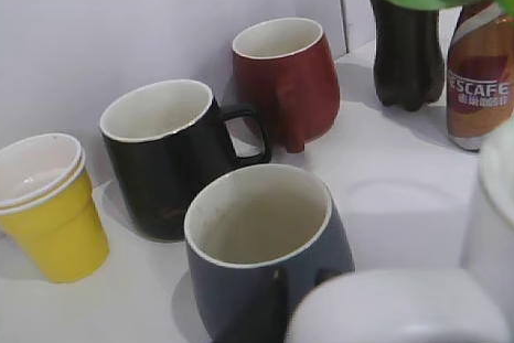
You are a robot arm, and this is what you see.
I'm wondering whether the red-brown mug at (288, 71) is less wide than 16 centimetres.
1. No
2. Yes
2. Yes
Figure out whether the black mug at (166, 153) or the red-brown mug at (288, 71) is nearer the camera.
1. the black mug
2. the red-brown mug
1. the black mug
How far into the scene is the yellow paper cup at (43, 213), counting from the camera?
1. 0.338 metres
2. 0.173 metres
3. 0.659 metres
1. 0.338 metres
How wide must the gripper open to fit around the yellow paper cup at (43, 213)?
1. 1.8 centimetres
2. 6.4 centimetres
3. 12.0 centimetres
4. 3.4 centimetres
2. 6.4 centimetres
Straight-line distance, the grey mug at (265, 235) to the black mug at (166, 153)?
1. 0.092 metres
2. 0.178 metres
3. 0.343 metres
1. 0.092 metres
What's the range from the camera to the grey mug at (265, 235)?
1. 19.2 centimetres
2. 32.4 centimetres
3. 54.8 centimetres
2. 32.4 centimetres
